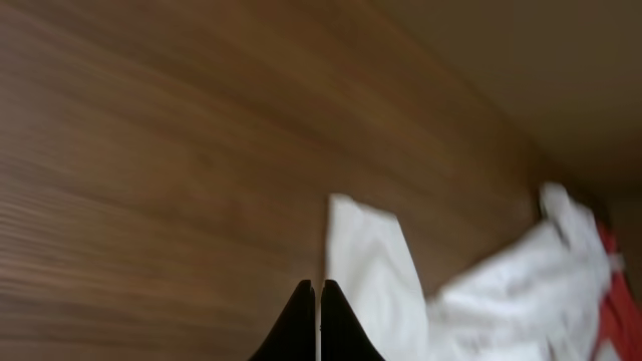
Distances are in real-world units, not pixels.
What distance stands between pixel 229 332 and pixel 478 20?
0.44 m

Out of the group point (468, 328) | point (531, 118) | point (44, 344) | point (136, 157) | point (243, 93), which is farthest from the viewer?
point (531, 118)

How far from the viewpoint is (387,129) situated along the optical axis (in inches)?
13.65

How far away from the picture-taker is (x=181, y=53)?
22.9 centimetres

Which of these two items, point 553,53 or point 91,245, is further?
point 553,53

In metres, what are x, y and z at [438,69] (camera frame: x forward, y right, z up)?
(0.463, 0.167, 0.160)

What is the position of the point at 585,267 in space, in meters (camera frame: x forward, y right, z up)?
(0.513, 0.420, -0.137)

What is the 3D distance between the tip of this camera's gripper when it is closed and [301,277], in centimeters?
14.2

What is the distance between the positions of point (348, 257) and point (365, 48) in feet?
0.78

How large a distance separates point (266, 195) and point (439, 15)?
0.34 metres

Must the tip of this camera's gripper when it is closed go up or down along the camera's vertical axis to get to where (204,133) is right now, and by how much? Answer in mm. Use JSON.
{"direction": "up", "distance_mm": 66}

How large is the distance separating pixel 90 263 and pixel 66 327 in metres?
0.03

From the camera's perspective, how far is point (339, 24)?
0.35 m

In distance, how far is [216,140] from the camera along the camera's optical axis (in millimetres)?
225

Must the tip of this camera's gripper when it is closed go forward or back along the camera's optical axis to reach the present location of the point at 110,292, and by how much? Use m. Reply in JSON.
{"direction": "forward", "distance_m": 0.069}

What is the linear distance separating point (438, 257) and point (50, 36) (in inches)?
13.85

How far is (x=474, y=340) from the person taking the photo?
0.33 m

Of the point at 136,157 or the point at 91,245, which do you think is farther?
the point at 136,157

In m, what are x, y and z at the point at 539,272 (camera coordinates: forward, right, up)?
(0.423, 0.285, -0.119)

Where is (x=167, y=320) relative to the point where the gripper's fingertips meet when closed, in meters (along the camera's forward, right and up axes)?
(0.080, -0.083, -0.042)

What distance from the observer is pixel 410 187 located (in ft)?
1.12

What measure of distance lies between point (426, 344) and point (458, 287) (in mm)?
78

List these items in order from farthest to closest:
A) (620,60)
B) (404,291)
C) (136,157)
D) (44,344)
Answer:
1. (620,60)
2. (404,291)
3. (136,157)
4. (44,344)

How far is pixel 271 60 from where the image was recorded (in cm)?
27.8

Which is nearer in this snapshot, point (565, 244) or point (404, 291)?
point (404, 291)

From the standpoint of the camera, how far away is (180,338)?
0.578 feet

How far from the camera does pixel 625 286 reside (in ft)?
1.94
